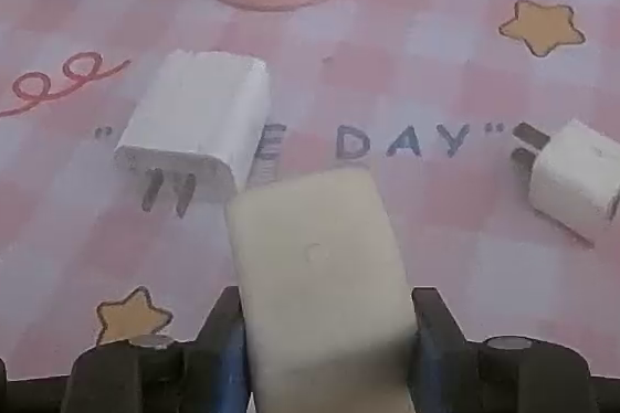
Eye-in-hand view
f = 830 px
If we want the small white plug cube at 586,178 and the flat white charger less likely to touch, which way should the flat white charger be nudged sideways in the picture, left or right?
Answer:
Left
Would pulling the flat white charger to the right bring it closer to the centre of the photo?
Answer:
Yes
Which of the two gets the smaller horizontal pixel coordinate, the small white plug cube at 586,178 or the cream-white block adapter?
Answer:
The cream-white block adapter
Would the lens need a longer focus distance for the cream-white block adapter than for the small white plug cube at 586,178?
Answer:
No
